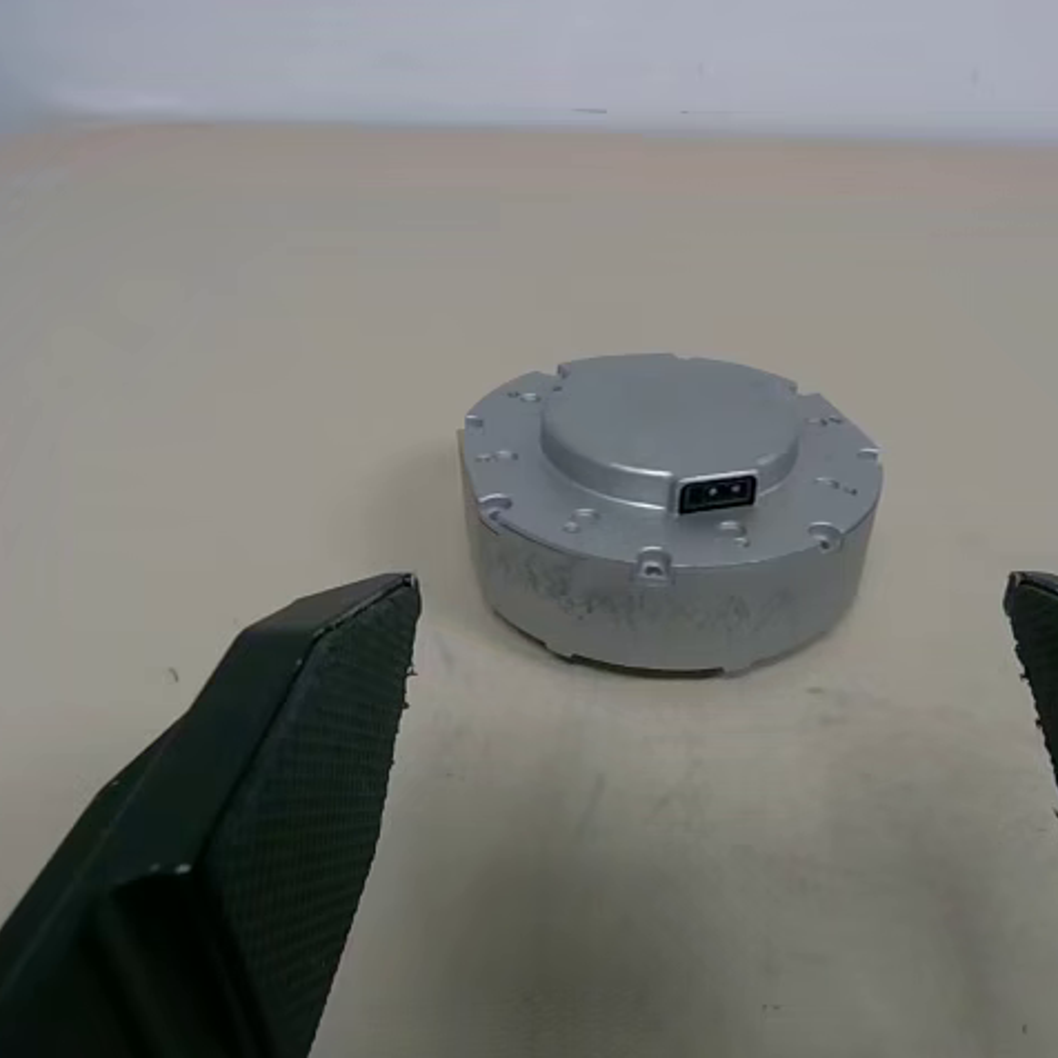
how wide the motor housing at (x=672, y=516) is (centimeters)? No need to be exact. Close to 8cm.
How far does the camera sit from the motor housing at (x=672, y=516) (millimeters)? It's 176mm away.
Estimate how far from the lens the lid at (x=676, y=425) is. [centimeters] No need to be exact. Its depth is about 19cm.
